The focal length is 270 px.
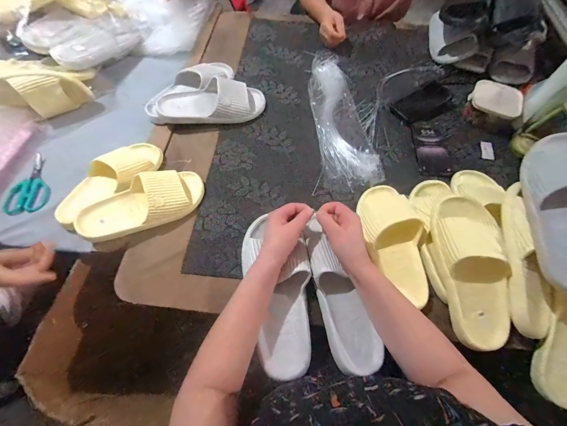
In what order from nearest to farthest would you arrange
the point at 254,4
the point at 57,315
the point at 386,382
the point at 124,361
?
the point at 386,382 → the point at 57,315 → the point at 124,361 → the point at 254,4

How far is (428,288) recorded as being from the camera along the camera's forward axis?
0.48 meters

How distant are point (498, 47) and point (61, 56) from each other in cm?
114.0

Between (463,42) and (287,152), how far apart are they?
60.1cm

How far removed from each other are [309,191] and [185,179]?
270 mm

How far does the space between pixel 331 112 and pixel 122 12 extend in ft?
2.46

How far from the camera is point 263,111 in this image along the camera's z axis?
0.71 meters

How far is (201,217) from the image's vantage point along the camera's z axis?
568 millimetres

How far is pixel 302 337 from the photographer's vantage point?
1.446 feet

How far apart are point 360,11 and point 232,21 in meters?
0.43

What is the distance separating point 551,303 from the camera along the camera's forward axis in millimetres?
452

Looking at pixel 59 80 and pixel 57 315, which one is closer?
pixel 57 315

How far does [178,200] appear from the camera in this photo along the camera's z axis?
1.795ft

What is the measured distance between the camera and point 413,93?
29.95 inches

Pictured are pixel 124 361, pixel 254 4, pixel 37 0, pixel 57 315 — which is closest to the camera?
pixel 57 315

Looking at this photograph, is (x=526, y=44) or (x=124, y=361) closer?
(x=124, y=361)

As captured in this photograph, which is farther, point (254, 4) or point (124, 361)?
point (254, 4)

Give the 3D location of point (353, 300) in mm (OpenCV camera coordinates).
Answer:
(119, 150, 468)

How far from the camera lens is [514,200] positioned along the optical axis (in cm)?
48.3

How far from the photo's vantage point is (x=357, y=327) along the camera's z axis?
0.45m

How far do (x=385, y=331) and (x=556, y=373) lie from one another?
28.6 centimetres

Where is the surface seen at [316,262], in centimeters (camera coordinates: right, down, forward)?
(5.6, 8.4, 46.2)

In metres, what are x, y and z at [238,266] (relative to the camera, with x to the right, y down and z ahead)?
(-0.086, 0.102, 0.519)
